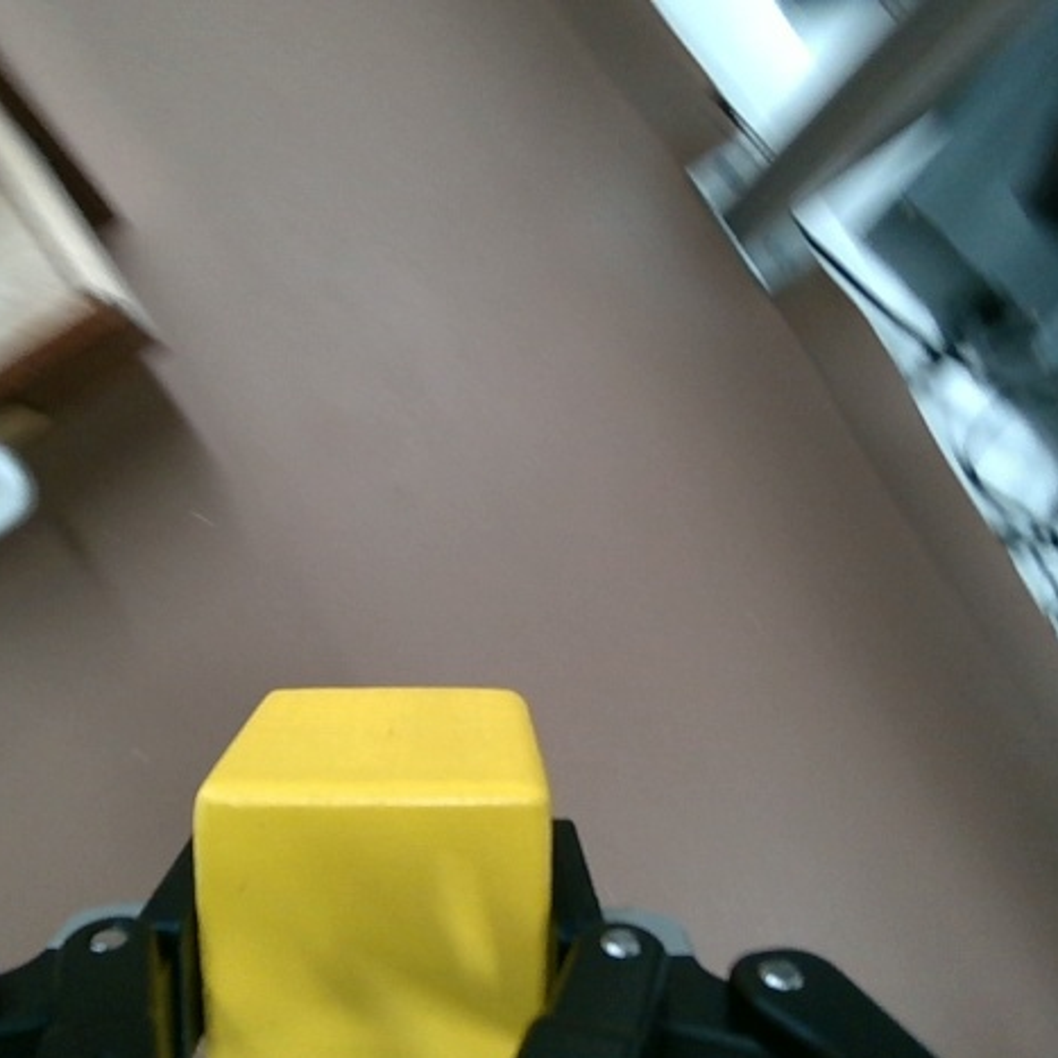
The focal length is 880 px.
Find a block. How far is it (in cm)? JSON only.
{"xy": [372, 825], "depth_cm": 12.0}
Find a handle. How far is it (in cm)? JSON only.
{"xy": [5, 499], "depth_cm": 37.9}
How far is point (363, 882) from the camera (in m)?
0.121
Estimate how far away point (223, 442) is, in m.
0.525
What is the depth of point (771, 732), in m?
0.541
